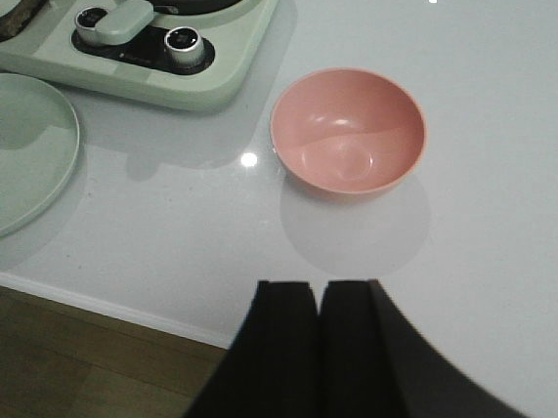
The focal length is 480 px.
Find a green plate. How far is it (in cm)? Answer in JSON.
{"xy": [40, 132], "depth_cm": 45.4}
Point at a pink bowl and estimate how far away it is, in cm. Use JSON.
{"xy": [348, 130], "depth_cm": 46.1}
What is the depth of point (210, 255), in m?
0.409
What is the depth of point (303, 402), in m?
0.072
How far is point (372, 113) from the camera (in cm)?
45.1
